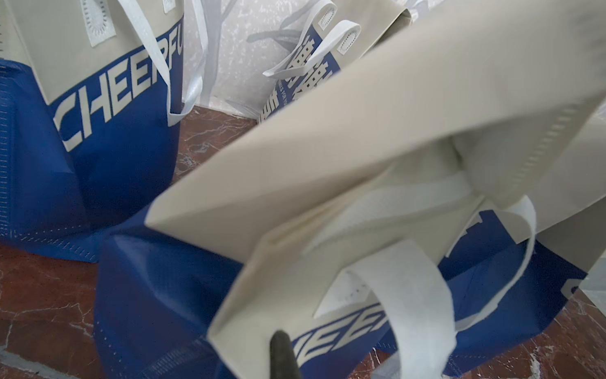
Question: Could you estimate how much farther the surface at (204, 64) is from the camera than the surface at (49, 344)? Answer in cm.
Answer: 31.4 centimetres

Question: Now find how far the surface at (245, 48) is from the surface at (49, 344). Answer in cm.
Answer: 49.4 centimetres

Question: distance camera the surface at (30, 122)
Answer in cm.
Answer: 15.6 centimetres

